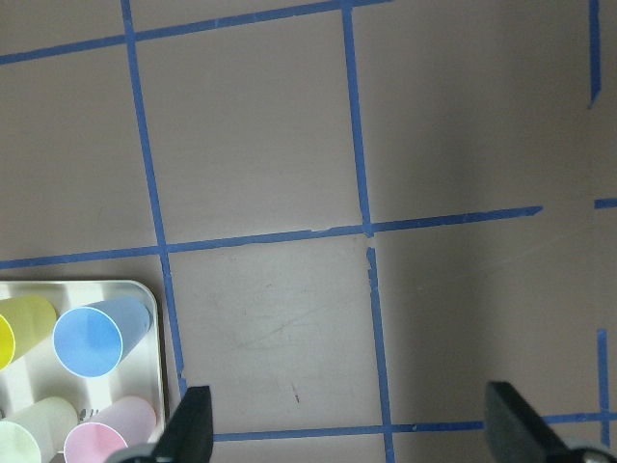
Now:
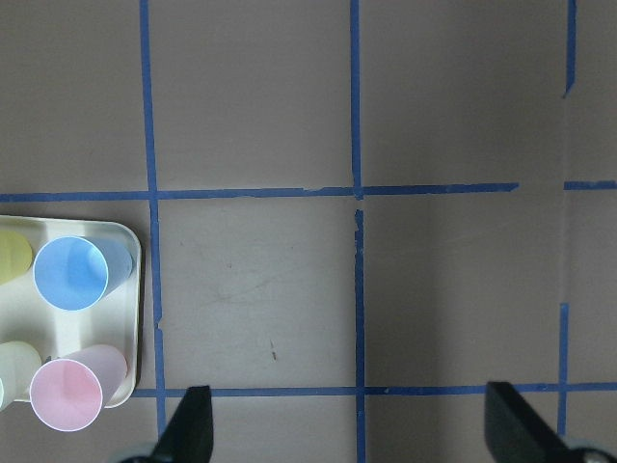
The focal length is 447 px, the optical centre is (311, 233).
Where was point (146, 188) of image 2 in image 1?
[155, 243]
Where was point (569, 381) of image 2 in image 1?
[611, 410]
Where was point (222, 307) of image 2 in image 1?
[241, 354]
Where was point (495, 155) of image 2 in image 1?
[513, 178]
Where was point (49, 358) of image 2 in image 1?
[84, 411]
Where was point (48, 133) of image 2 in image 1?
[57, 197]
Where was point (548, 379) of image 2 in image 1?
[587, 409]
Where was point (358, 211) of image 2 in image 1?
[369, 249]
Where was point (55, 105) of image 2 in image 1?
[60, 169]
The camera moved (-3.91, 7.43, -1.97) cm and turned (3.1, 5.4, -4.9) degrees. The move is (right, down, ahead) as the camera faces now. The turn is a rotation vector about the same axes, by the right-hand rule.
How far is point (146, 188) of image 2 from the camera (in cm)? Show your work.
In image 1: (155, 243)
Lens distortion: small
Without the rotation = (155, 243) rotated by (-3.1, -5.4, 4.9) degrees = (104, 252)
Shift in y = 252 - 188 = 64 px
Pixels from centre = 252 - 233 = 19 px
Depth = (focal length × move down - pixels from centre × move ahead) / shift = (447 × 7.43 - 19 × (-1.97)) / 64 = (3321.21 - (-37.43)) / 64 = 3358.64 / 64 = 52.5 cm
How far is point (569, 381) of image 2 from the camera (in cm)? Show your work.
In image 1: (611, 410)
Lens distortion: small
Without the rotation = (611, 410) rotated by (-3.1, -5.4, 4.9) degrees = (543, 451)
Shift in y = 451 - 381 = 70 px
Pixels from centre = 451 - 233 = 218 px
Depth = (focal length × move down - pixels from centre × move ahead) / shift = (447 × 7.43 - 218 × (-1.97)) / 70 = (3321.21 - (-429.46)) / 70 = 3750.67 / 70 = 53.6 cm
